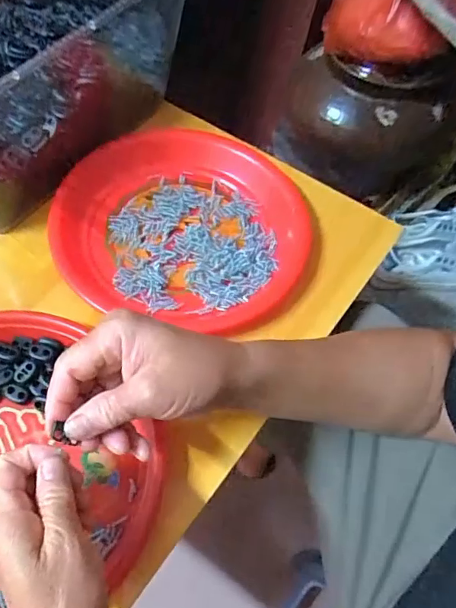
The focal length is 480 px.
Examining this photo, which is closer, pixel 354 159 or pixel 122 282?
pixel 122 282

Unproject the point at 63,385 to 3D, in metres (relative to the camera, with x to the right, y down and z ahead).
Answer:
(-0.095, 0.047, 0.257)

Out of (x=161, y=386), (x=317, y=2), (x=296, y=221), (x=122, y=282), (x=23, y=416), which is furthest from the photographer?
(x=317, y=2)

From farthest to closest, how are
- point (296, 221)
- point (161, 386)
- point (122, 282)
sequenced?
point (296, 221) → point (122, 282) → point (161, 386)

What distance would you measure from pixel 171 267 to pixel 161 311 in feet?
0.157

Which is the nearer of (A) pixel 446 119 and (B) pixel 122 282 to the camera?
(B) pixel 122 282

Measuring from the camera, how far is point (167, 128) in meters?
0.521

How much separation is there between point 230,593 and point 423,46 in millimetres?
911

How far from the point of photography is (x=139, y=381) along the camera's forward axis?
257mm

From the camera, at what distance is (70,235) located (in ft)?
1.428

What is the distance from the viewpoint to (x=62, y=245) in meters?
0.422

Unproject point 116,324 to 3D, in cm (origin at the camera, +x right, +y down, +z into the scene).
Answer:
(-6.5, 1.3, 26.5)

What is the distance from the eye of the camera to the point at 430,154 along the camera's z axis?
3.630ft

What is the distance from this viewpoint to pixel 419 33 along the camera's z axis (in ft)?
2.827

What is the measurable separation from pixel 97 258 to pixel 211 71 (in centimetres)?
84.4

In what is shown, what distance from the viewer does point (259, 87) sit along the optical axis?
1218mm

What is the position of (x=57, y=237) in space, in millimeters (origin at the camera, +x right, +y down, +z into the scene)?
(-157, -58, 424)

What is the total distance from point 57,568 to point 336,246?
0.380 metres

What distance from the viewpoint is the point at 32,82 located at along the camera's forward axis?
413 millimetres

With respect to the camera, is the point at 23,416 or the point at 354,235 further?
the point at 354,235

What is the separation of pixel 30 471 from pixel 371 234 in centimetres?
39.4

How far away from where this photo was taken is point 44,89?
1.381 feet

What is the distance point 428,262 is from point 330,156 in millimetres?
285
